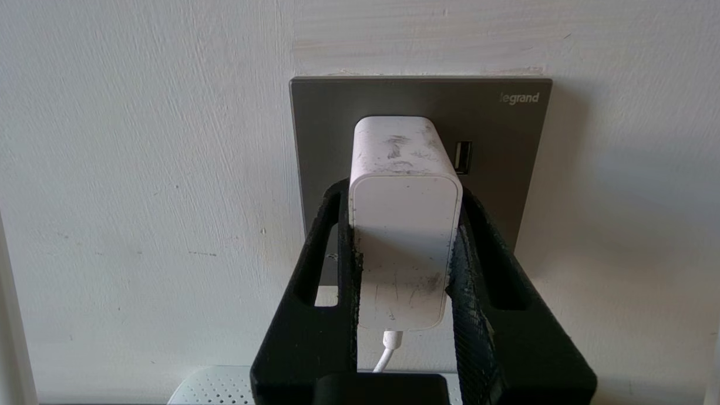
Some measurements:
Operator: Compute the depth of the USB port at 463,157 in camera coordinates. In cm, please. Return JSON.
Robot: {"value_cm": 14.3}
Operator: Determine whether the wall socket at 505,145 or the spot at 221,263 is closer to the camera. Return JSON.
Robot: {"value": "wall socket at 505,145"}
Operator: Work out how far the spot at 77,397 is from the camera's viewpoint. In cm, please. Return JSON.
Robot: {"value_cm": 22.6}
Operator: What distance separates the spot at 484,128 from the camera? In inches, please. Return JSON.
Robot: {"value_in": 5.4}
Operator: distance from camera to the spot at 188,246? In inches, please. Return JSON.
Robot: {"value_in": 7.0}
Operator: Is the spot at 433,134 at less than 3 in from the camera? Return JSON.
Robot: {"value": false}
